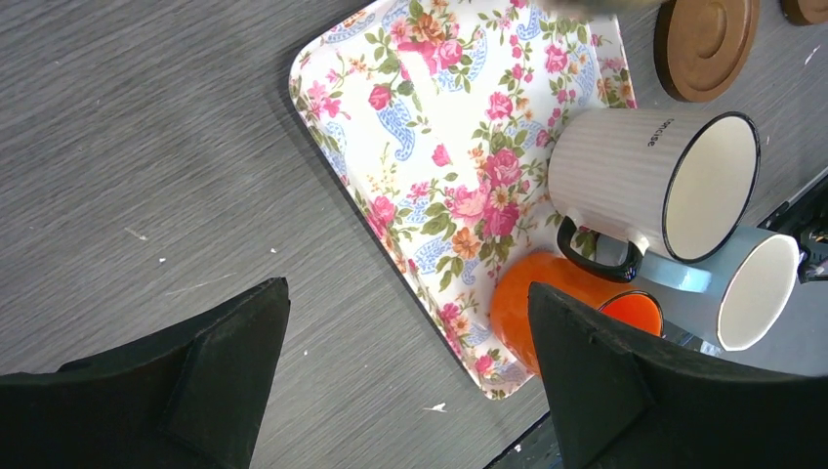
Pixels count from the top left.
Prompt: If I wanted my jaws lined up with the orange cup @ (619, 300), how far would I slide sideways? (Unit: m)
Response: 0.125 to the right

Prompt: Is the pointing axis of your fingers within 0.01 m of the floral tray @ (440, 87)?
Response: No.

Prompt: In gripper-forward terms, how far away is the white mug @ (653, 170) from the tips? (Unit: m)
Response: 0.091

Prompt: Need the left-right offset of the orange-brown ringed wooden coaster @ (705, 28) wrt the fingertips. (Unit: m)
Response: 0.233 to the right

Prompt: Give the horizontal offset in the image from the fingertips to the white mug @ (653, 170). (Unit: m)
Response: 0.133 to the right

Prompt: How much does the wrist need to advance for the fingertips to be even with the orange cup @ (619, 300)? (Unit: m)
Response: 0.050

